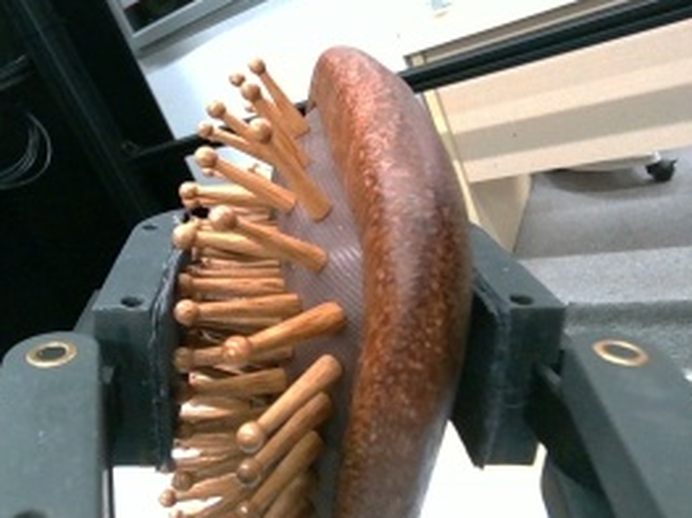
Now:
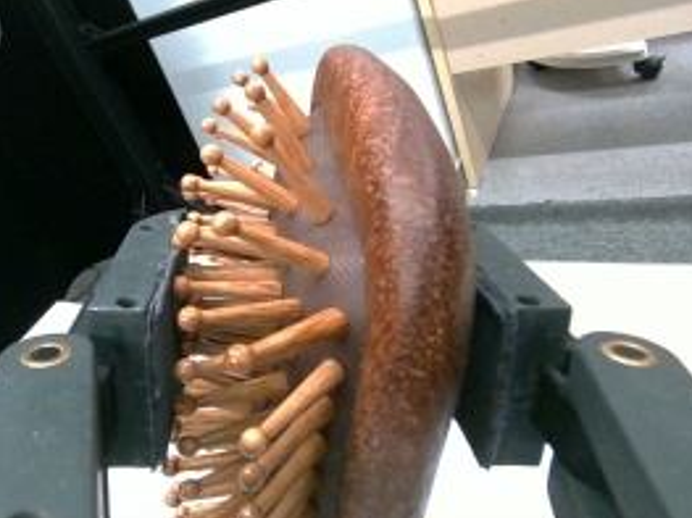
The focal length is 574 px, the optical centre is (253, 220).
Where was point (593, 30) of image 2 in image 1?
[600, 144]
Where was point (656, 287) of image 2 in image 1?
hidden
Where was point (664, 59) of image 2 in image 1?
[676, 161]
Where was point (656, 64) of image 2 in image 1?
[668, 167]
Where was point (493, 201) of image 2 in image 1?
hidden
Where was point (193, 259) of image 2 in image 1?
moved
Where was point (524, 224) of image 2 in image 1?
hidden
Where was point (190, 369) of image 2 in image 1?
moved
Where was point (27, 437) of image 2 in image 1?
on the gripper
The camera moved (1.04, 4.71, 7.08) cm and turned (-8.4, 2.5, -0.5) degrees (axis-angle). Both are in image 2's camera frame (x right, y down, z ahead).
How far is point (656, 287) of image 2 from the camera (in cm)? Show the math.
In image 1: hidden, so can't triangulate
Estimated depth ~ 32.1 cm
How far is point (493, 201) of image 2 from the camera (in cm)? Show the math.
In image 1: hidden, so can't triangulate
Estimated depth ~ 138.6 cm
